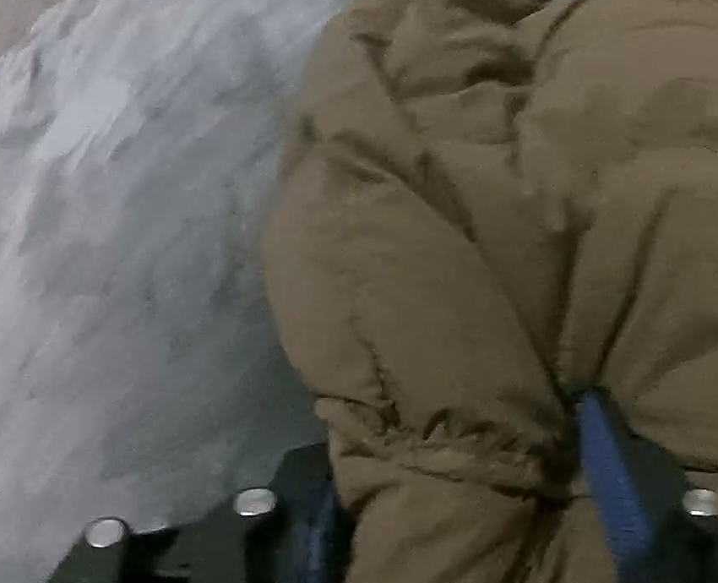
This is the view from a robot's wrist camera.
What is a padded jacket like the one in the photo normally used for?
Keeping warm
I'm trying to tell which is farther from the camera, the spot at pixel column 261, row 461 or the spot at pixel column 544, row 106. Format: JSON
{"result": "spot at pixel column 261, row 461"}
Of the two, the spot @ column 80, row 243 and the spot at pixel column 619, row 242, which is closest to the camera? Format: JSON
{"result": "spot at pixel column 619, row 242"}
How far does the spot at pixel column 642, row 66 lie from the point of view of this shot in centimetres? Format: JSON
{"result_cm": 11.4}
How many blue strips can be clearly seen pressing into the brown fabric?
There is one blue strip pressing into the brown fabric.
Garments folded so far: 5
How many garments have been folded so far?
5 garments
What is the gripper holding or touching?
A brown padded garment
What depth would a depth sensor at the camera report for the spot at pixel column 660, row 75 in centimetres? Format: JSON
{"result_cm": 11.1}
